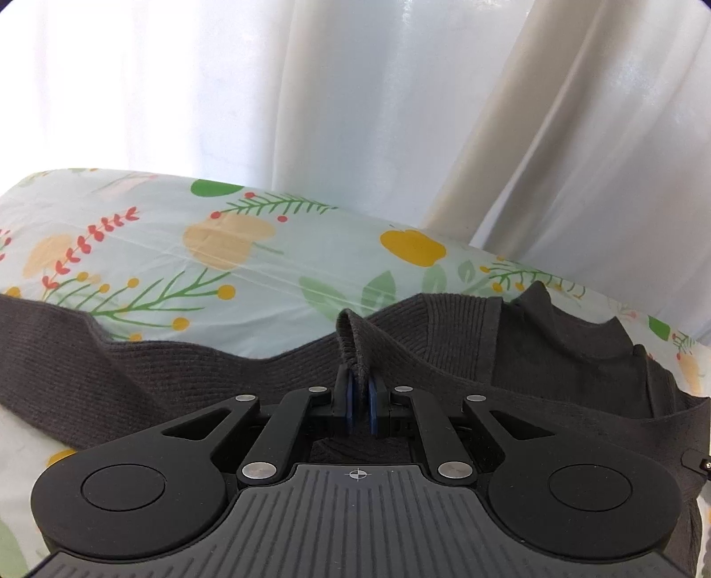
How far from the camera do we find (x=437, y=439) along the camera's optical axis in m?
0.072

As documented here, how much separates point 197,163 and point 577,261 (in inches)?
19.21

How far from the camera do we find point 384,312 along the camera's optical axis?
237mm

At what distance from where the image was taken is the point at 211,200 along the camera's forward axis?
294 mm

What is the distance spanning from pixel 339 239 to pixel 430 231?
0.105 meters

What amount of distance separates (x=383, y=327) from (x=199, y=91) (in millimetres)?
293

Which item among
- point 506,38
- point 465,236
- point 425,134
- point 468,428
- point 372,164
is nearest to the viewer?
point 468,428

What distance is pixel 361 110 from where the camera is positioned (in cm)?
27.4

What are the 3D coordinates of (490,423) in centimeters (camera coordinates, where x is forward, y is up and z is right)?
(7.6, -3.3, 3.5)

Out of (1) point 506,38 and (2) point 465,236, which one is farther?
(2) point 465,236

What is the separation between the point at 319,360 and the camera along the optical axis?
206 millimetres

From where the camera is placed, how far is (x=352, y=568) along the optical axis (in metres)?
0.037

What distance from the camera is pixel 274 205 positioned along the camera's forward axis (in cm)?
30.9

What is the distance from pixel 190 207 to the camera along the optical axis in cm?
28.1

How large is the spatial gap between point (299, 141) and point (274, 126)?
0.030m

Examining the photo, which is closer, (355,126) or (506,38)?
(506,38)

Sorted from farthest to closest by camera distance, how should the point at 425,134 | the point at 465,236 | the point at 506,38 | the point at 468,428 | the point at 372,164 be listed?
the point at 465,236 > the point at 372,164 > the point at 425,134 > the point at 506,38 > the point at 468,428

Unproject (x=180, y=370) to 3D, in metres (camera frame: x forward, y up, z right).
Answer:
(0.146, -0.038, -0.087)

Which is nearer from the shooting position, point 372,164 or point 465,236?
point 372,164

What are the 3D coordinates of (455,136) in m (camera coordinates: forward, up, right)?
(0.274, 0.146, 0.092)

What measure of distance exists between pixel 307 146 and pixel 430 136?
12.1 centimetres

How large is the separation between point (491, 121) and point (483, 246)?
0.163 meters

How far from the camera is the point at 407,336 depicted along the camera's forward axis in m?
0.230
